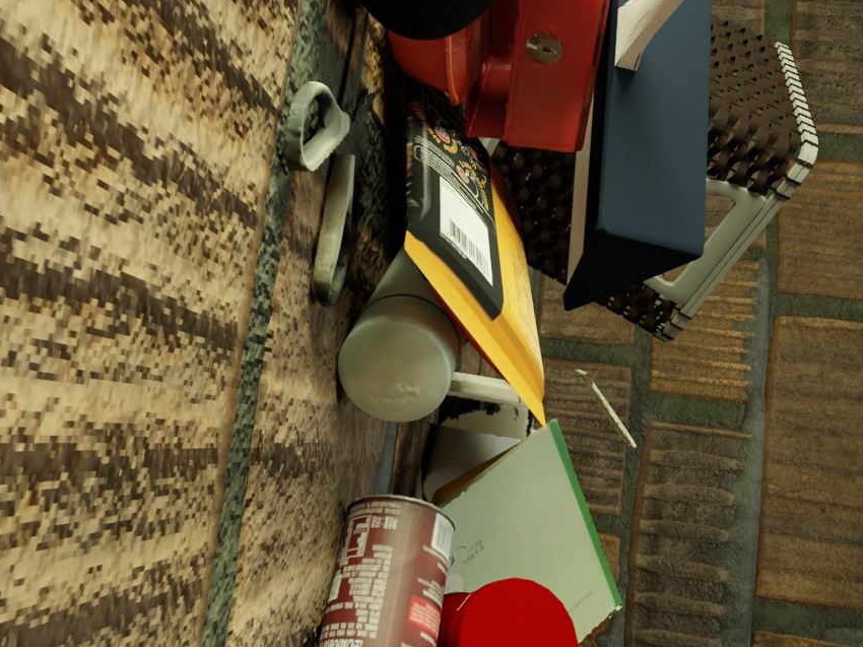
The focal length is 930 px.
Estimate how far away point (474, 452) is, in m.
0.886
